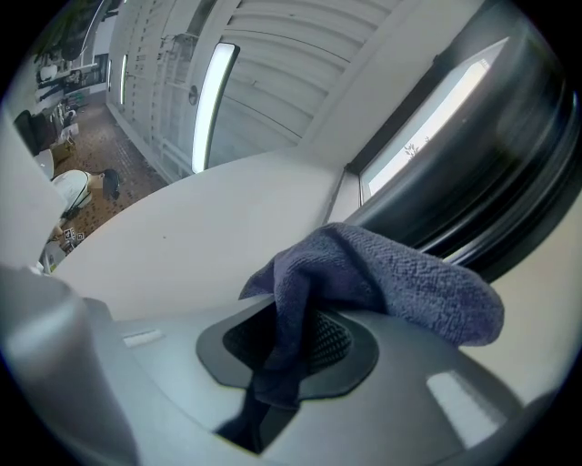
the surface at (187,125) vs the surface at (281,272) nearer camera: surface at (281,272)
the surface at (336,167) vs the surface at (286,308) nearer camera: surface at (286,308)
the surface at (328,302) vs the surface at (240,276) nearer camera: surface at (328,302)
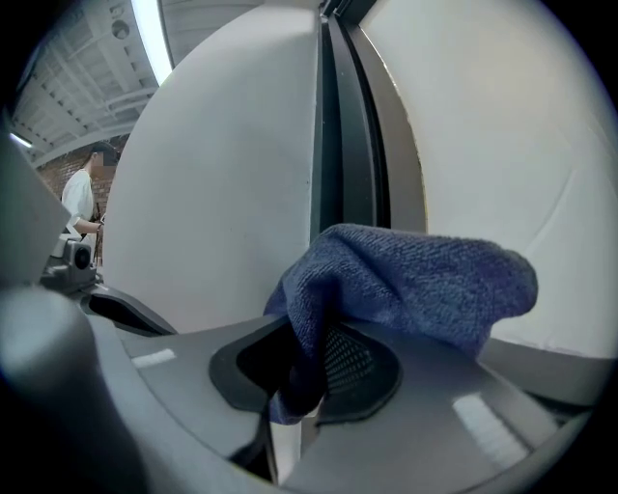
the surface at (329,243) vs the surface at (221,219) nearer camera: surface at (329,243)
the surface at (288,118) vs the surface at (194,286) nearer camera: surface at (194,286)
